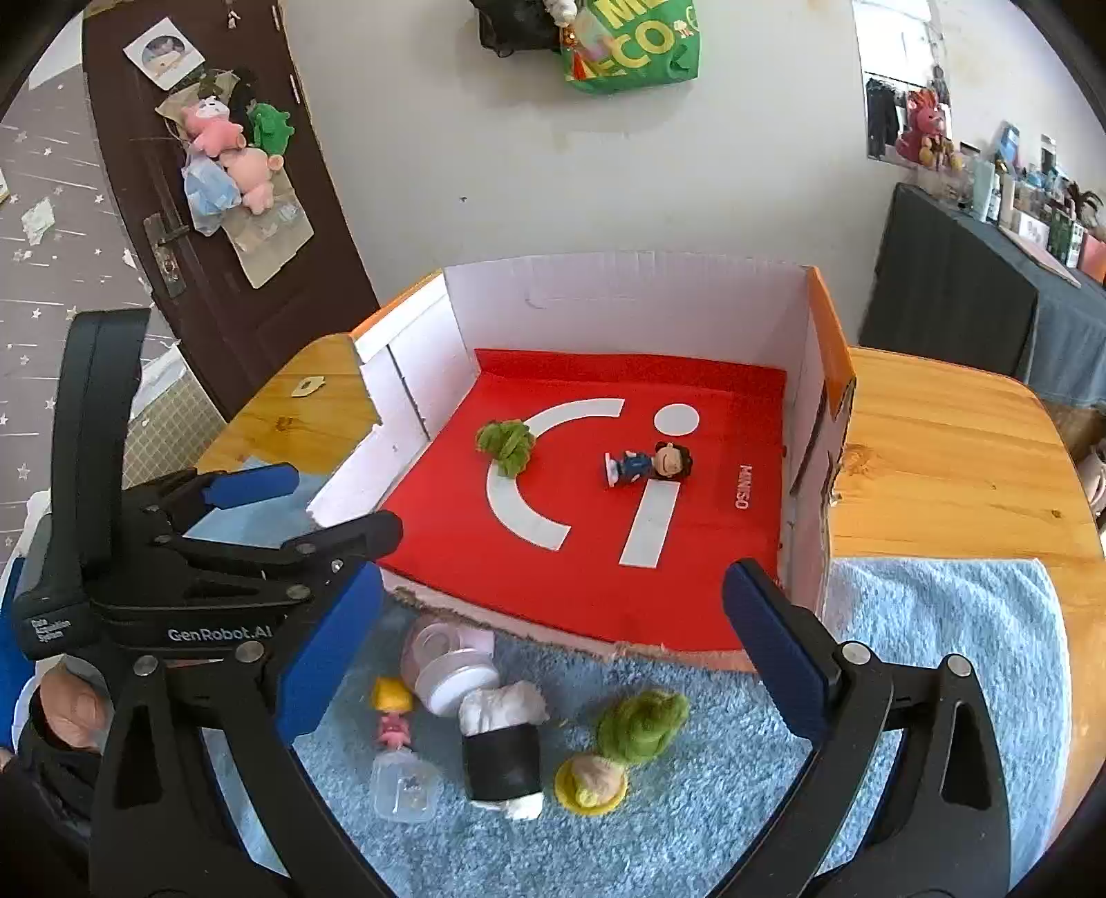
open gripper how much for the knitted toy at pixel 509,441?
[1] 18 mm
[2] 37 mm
[2]

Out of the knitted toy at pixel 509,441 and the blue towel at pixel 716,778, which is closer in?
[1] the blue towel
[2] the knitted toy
[1]

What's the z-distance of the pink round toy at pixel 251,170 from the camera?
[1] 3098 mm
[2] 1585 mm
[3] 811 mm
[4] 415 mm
[3]

